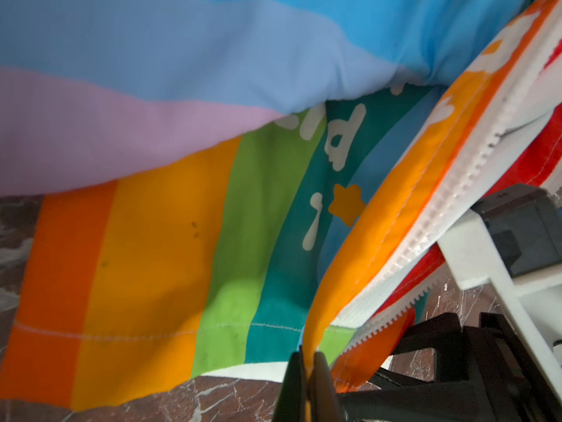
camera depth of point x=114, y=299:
9 centimeters
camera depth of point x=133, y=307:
9 centimeters
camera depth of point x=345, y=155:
12 centimeters
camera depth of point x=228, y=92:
7 centimeters
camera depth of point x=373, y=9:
8 centimeters
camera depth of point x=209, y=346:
11 centimeters
